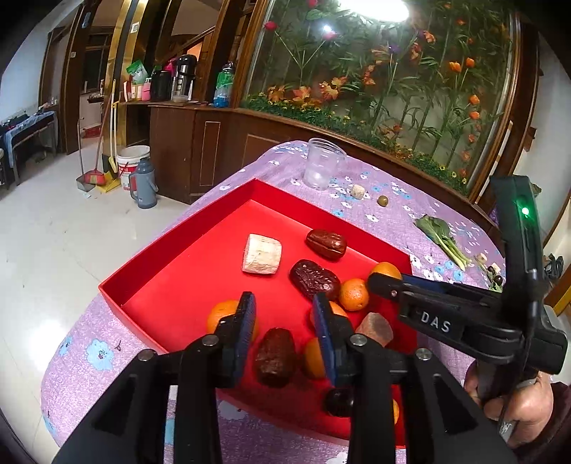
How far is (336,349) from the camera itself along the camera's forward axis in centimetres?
7.6

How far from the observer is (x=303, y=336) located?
16.8 cm

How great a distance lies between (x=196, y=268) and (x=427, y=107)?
1.56 m

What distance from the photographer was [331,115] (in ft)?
3.93

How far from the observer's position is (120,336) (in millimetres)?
118

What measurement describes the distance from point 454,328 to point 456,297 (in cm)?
3.1

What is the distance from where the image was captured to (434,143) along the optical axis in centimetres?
112.2

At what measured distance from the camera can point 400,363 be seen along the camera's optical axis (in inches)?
2.49

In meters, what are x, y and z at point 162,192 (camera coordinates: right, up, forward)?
(-0.963, 0.378, 1.511)

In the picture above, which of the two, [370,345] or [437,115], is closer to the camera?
[370,345]

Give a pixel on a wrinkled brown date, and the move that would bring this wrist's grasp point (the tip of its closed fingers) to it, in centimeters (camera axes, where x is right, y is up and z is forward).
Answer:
(275, 357), offset (-0.6, -4.1, -0.3)

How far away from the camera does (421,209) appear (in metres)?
0.52

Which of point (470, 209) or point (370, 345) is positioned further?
point (470, 209)

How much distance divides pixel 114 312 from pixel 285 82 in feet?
4.77

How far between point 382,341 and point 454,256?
1.059 ft

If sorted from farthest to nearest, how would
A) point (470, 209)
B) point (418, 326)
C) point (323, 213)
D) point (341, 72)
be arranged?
point (470, 209)
point (341, 72)
point (323, 213)
point (418, 326)

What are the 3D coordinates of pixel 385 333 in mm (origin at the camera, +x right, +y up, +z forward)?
(86, -80, 162)

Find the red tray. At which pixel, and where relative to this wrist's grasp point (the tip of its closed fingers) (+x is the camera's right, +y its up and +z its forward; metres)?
[171, 250], offset (-0.100, 0.026, 0.046)

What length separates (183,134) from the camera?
1.21 meters
